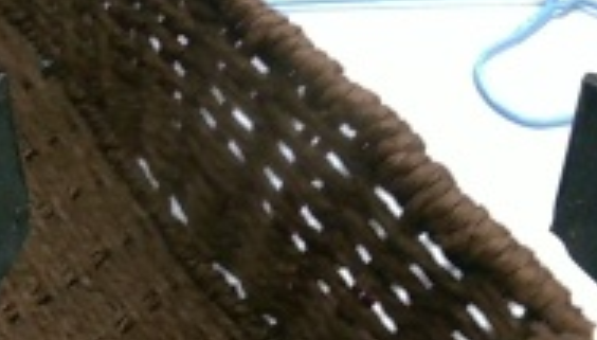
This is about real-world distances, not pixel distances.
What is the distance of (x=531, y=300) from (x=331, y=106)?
5.3 centimetres

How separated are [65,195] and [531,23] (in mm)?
246

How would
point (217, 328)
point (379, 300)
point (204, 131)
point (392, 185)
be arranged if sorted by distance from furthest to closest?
point (217, 328) → point (204, 131) → point (379, 300) → point (392, 185)

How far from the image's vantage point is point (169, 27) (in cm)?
17.7

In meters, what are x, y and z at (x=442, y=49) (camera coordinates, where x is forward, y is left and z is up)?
(0.336, -0.068, 0.058)

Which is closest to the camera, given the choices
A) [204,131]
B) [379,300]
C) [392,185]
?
[392,185]

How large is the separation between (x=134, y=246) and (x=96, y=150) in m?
0.042

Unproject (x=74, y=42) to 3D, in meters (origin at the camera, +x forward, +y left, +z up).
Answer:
(0.236, 0.078, 0.044)

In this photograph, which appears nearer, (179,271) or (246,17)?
(246,17)

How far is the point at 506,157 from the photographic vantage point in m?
0.306

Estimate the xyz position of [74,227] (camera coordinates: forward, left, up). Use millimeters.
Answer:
(234, 78, -20)

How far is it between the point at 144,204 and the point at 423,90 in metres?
0.142

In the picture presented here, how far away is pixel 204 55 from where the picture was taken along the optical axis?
0.170 meters

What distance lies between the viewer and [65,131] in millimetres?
254

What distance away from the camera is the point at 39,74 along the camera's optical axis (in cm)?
26.6

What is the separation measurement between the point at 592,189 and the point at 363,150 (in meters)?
0.051

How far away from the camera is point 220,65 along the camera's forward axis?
0.168 meters

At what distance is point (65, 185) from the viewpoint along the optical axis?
242 mm

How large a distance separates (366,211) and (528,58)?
229 millimetres

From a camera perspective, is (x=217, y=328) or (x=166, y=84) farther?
(x=217, y=328)

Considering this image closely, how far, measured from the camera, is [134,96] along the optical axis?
0.712 feet

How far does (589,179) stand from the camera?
0.097m

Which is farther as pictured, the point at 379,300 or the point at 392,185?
the point at 379,300
